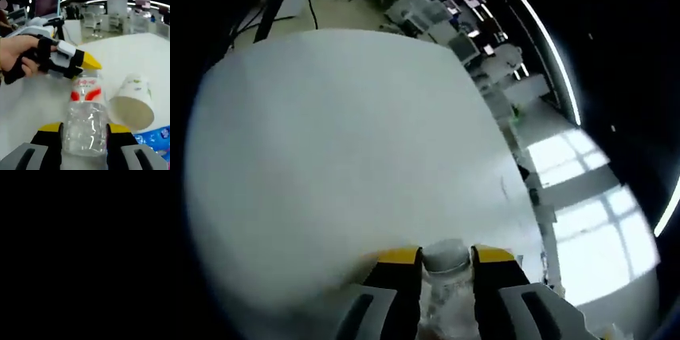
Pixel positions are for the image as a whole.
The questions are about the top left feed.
The additional distance from the camera to the spot at (x=162, y=56), beyond the bottle located at (x=85, y=116), is twenty-one centimetres.
In the comparison between the tipped paper cup located at (x=132, y=103) and the spot at (x=147, y=59), the closer to the camera is the tipped paper cup located at (x=132, y=103).
The tipped paper cup located at (x=132, y=103) lies at a distance from the bottle located at (x=85, y=116) of about six centimetres.
